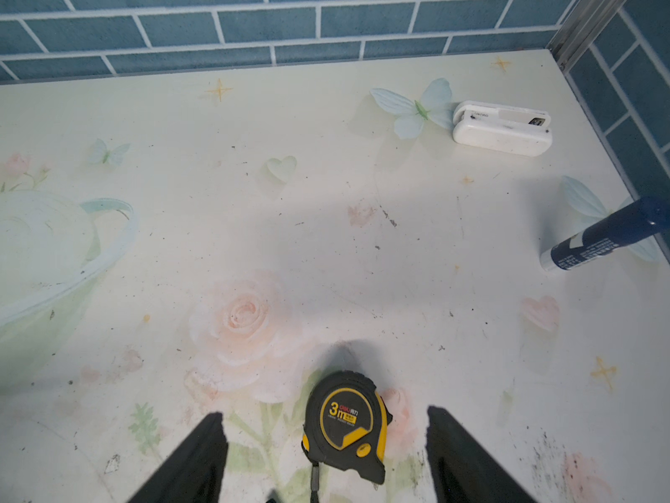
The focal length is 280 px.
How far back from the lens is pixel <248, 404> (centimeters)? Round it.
23

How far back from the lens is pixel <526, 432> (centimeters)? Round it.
24

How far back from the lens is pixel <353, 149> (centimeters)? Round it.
34

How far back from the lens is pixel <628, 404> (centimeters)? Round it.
26

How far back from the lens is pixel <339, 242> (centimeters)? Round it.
29

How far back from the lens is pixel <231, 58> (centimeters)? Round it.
39

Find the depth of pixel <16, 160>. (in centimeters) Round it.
30

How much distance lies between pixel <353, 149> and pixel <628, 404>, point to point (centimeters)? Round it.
35

